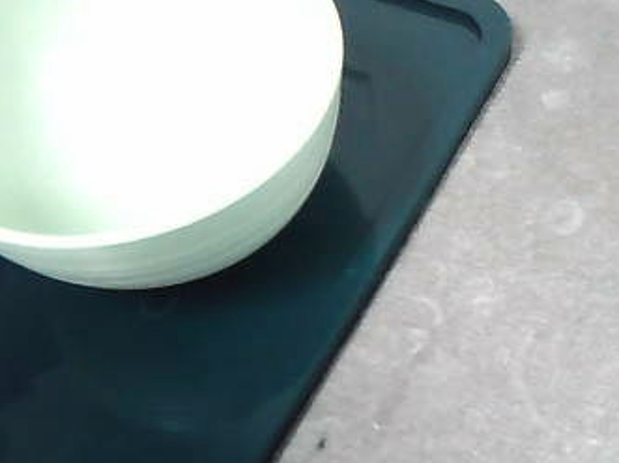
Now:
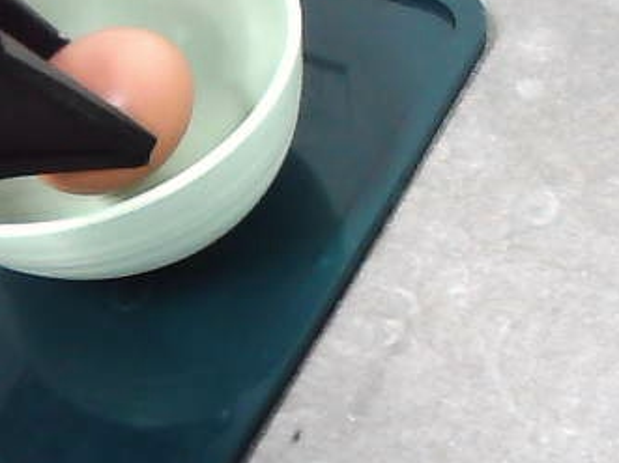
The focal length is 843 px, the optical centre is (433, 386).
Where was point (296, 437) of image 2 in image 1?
[321, 445]
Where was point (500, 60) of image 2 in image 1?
[525, 71]
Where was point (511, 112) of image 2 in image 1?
[537, 123]
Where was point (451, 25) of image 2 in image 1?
[478, 36]
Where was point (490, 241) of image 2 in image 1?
[515, 251]
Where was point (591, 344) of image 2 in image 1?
[616, 354]
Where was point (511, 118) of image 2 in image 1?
[536, 128]
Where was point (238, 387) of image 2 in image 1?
[264, 394]
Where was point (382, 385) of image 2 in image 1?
[406, 394]
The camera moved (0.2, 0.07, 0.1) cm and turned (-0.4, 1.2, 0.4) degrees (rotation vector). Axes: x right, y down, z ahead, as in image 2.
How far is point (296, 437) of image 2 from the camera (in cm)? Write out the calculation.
Same point in image 1: (321, 445)
Lens distortion: small
Without the rotation = (321, 445) rotated by (0.4, -1.2, -0.4) degrees = (303, 440)
Shift in x = 303 − 296 = 7 px, too small to triangulate
Depth ≈ 25.8 cm
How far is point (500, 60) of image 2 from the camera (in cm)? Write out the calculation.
Same point in image 1: (525, 71)
Lens distortion: small
Without the rotation = (525, 71) rotated by (0.4, -1.2, -0.4) degrees = (505, 64)
Shift in x = 505 − 500 = 5 px, too small to triangulate
Depth ≈ 32.9 cm
